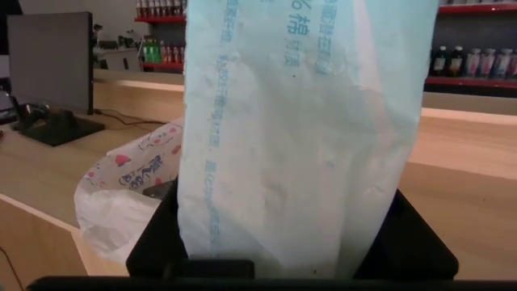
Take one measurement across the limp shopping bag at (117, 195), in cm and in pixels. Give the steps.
Real span ≈ 23.5 cm
Opposite edges: (90, 242), (158, 128)
Apparent span = √((158 - 90)² + (242 - 128)²) = 133 px
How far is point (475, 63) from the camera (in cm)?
168.1
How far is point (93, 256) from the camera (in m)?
0.482
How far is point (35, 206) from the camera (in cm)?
53.6
